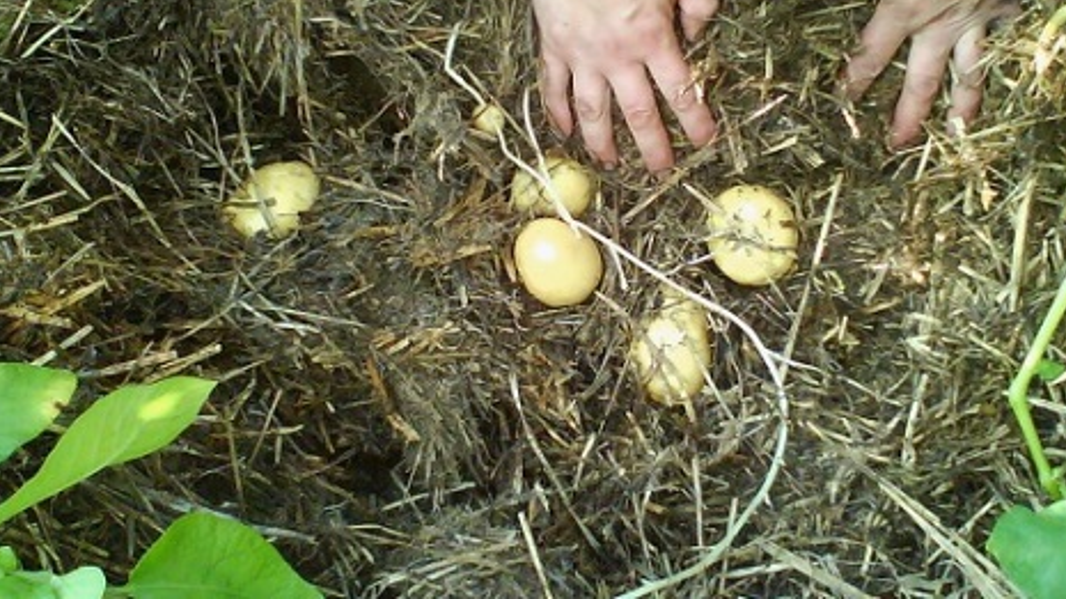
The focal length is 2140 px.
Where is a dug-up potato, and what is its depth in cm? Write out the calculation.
Position in the image: (672, 349)
Endpoints: (665, 402), (682, 294)
Size in pixels = sqrt((682 - 665)^2 + (402 - 294)^2) = 109 px
Physical size: about 6.2 cm
Distance = focal length * physical size / size in pixels = 2140 * 6.2 / 109 = 121.7 cm
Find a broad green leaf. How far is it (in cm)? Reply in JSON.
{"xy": [111, 439], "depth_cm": 99.8}
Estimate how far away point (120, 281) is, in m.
1.207
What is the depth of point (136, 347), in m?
1.198
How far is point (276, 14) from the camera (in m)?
1.260
